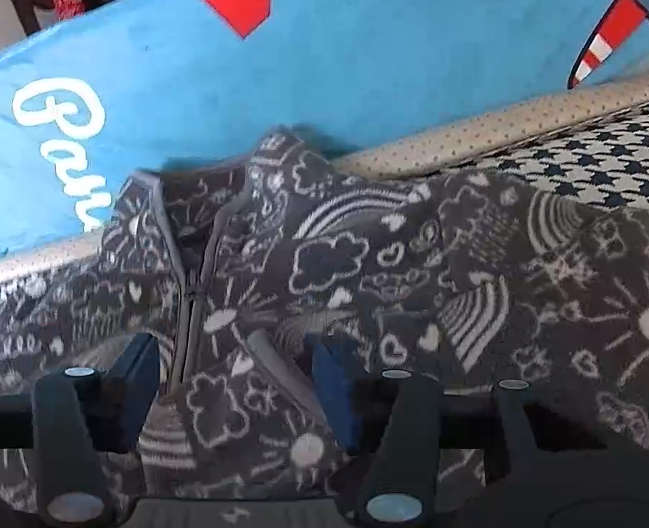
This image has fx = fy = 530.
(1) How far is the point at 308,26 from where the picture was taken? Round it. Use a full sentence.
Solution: From the viewpoint of this photo, the point at 308,26 is 0.35 m away.
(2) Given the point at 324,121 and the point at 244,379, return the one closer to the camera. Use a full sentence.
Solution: The nearer to the camera, of the point at 324,121 and the point at 244,379, is the point at 244,379.
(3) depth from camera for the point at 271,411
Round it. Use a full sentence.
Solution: The camera sees the point at 271,411 at a depth of 0.24 m.
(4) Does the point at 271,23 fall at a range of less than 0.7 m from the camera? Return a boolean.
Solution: true
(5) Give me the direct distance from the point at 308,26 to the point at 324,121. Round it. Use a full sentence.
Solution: The 3D distance between the point at 308,26 and the point at 324,121 comes to 0.07 m.
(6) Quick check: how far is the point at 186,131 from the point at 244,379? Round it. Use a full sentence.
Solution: The vector from the point at 186,131 to the point at 244,379 has a length of 0.21 m.
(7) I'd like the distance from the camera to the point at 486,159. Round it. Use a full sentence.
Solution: The z-distance from the camera to the point at 486,159 is 0.35 m.
